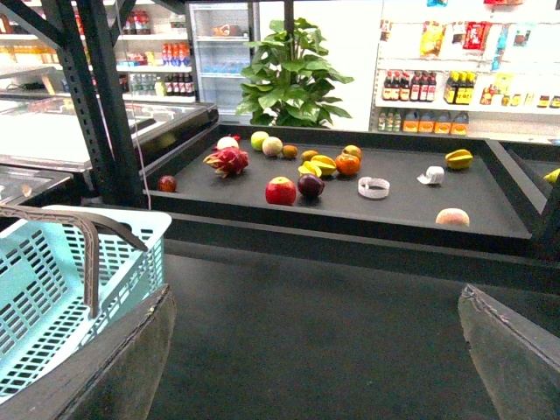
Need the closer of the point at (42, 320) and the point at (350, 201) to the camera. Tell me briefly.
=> Looks like the point at (42, 320).
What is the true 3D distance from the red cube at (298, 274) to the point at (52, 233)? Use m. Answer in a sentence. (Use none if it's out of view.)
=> none
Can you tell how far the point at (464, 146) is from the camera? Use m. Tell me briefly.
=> 1.384 m.
